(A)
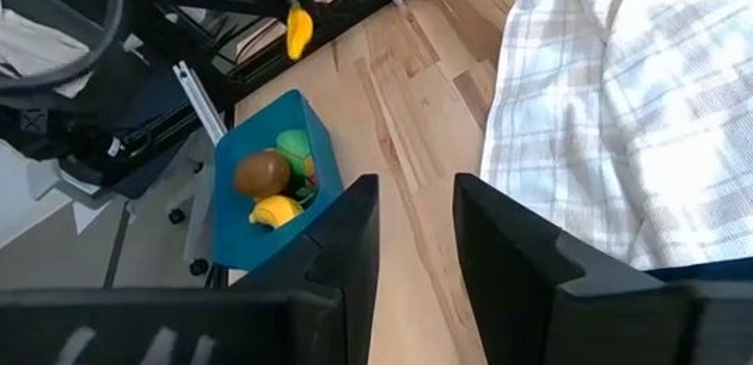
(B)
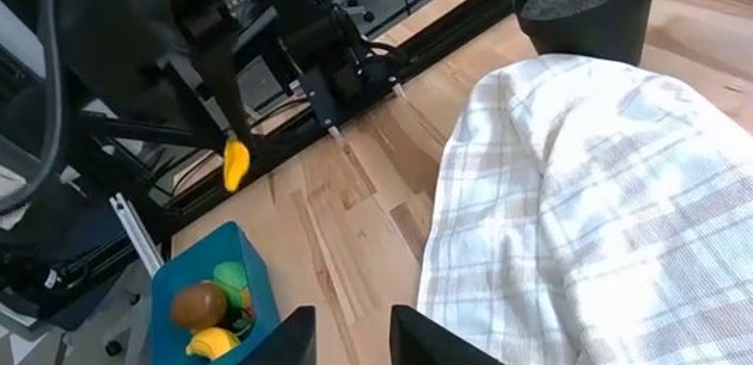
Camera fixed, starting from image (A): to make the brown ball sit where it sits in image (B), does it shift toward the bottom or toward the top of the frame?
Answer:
toward the bottom
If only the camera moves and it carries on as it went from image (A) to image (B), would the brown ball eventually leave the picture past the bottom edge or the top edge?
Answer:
the bottom edge
